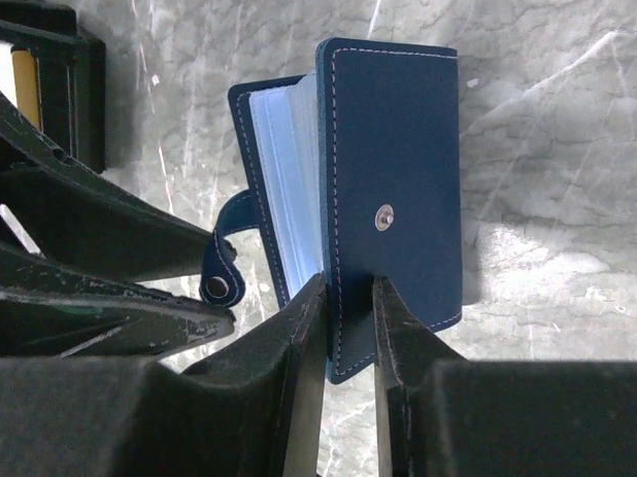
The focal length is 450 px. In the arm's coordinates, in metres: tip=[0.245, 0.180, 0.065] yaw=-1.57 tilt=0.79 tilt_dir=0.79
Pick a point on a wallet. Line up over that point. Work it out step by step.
Wallet: at (349, 201)
Going straight down, the gripper lands at: (432, 234)
Gap right in the image ~ 0.004 m
Gap up in the image ~ 0.031 m
Image right, in the arm's axes = (cos(yaw), sin(yaw)) = (cos(-1.57), sin(-1.57)) = (0.001, -1.000)
Image up, in the arm's axes = (-sin(yaw), cos(yaw)) = (1.000, 0.001)
Move = gap right * image right + gap up * image up = 0.004 * (0.001, -1.000) + 0.031 * (1.000, 0.001) = (0.031, -0.004) m
New position = tip + move = (0.245, 0.180) + (0.031, -0.004) = (0.276, 0.176) m
Distance to move = sqrt(0.031**2 + (-0.004)**2) = 0.031 m
Lined up before moving (within 0.02 m)? 0.031 >= 0.02, so no
